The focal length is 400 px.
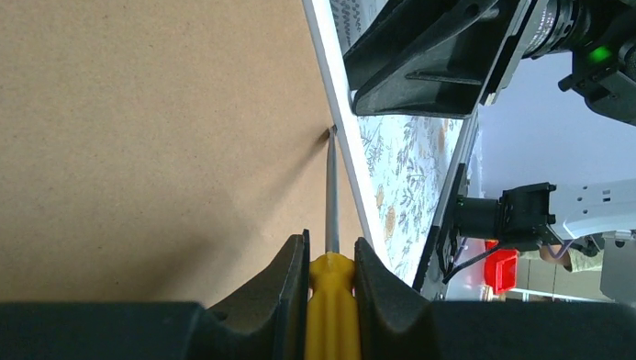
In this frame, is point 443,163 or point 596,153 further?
point 596,153

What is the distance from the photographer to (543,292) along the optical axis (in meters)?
4.197

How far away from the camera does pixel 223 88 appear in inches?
5.58

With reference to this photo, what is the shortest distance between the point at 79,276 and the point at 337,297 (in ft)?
0.217

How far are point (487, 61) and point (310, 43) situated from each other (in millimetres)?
105

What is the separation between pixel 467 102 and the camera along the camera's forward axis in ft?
0.791

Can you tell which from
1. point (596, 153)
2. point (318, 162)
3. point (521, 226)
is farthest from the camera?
point (596, 153)

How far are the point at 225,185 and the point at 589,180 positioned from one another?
0.907 metres

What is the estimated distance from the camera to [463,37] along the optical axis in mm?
220

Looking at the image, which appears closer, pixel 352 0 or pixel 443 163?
pixel 352 0

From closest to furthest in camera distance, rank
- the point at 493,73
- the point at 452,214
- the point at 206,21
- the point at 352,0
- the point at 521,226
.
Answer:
1. the point at 206,21
2. the point at 493,73
3. the point at 352,0
4. the point at 521,226
5. the point at 452,214

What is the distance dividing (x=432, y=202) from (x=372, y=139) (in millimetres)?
225

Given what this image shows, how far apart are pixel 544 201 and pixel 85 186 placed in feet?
1.812

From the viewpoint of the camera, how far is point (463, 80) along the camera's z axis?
229 mm

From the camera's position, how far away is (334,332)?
98mm

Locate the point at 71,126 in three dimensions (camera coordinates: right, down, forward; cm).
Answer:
(-5.9, -1.3, 9.7)

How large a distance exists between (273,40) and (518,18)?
0.138m

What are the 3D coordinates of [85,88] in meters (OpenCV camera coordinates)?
(-0.057, -0.023, 0.100)

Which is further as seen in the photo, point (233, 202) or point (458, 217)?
point (458, 217)

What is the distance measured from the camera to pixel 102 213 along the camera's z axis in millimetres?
105

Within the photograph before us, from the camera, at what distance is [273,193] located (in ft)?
0.554

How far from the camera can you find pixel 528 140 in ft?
2.686

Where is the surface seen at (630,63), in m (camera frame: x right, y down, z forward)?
(0.214, -0.080, 0.259)
